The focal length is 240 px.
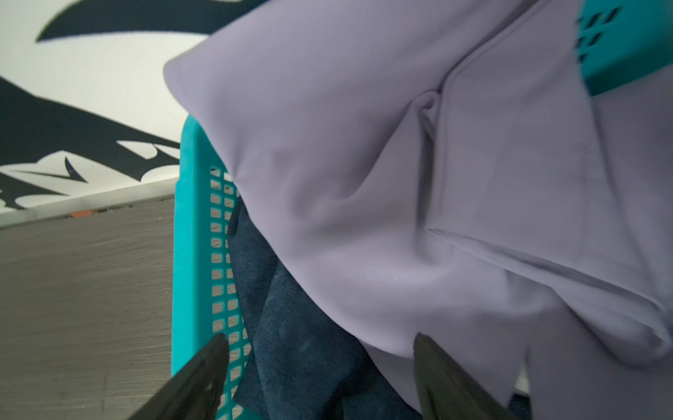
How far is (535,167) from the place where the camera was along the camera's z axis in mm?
157

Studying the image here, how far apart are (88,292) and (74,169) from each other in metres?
0.144

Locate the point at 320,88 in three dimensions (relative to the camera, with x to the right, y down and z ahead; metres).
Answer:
(-0.001, -0.074, 0.150)

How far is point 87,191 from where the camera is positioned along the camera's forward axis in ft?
1.116

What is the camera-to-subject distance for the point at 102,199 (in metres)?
0.341

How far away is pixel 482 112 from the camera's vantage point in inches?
6.28

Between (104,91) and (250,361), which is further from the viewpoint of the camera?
(104,91)

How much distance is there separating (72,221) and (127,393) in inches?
9.05

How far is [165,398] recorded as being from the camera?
6.3cm

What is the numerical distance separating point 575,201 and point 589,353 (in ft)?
0.287

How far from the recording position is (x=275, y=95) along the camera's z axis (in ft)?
0.487

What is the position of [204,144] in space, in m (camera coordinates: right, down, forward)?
(-0.089, -0.048, 0.178)

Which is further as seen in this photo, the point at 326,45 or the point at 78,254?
the point at 78,254

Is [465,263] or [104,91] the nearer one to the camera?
[465,263]

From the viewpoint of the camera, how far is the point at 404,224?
0.156m

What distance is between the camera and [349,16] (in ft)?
0.413

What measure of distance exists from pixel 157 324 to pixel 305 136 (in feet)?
0.861

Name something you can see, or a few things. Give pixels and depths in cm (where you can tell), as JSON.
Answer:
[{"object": "teal basket", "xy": [189, 218], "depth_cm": 15.9}, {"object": "dark denim skirt", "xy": [291, 327], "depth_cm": 15.5}, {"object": "crumpled lavender skirt", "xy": [364, 145]}]
